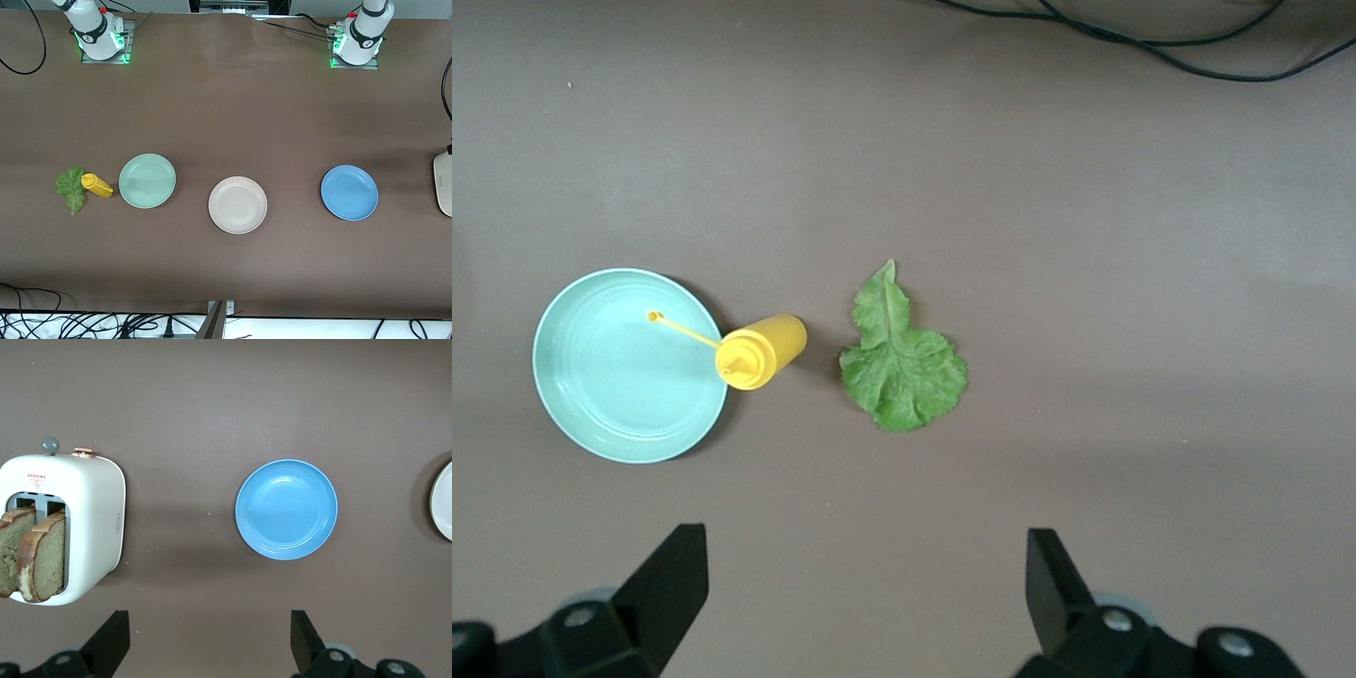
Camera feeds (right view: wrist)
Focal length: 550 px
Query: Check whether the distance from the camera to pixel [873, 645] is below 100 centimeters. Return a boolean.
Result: True
